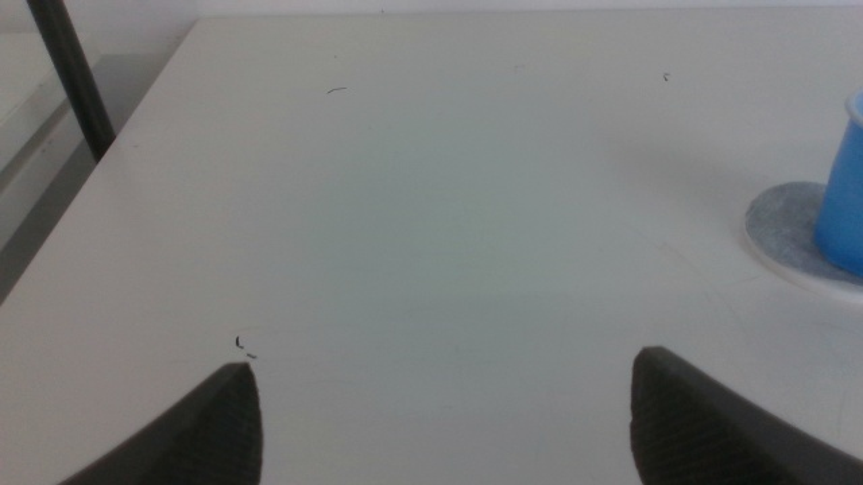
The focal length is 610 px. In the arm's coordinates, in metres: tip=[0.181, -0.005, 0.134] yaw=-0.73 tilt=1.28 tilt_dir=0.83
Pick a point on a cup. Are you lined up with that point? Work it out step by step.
Cup: pixel (842, 189)
Going straight down, the gripper lands: below the picture
Offset right in the picture ≈ 0.189 m
Offset up in the picture ≈ 0.158 m
Picture right, in the arm's axes = (cos(yaw), sin(yaw)) = (cos(-0.73), sin(-0.73)) = (0.745, -0.667)
Picture up, in the arm's axes = (-sin(yaw), cos(yaw)) = (0.667, 0.745)
Move = offset right * picture right + offset up * picture up = 0.189 * (0.745, -0.667) + 0.158 * (0.667, 0.745) = (0.246, -0.008) m
Goal = tip + move = (0.181, -0.005) + (0.246, -0.008) = (0.427, -0.013) m
Distance to move = sqrt(0.246^2 + (-0.008)^2) = 0.246 m
Lined up (within 0.02 m)? 0.246 >= 0.02, so no
